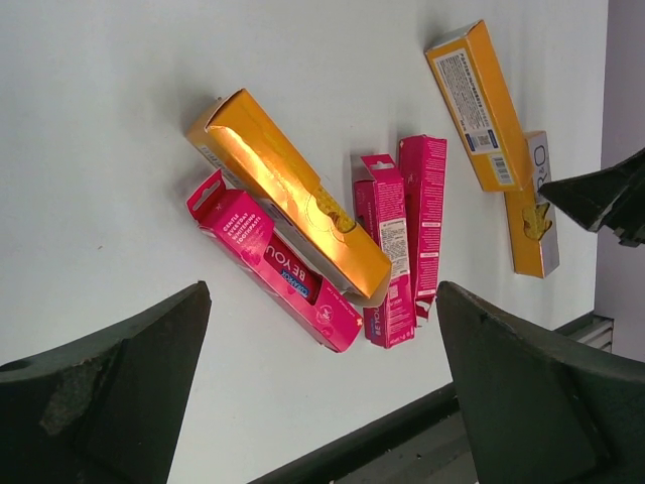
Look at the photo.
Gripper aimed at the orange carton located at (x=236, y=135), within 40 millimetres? No.
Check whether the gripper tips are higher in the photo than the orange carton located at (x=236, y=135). No.
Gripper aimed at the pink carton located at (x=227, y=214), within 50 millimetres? No.
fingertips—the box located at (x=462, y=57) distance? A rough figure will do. 341 millimetres.
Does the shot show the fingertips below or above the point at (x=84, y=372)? Above.
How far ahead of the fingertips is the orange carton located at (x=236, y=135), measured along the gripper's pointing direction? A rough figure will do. 130 millimetres.
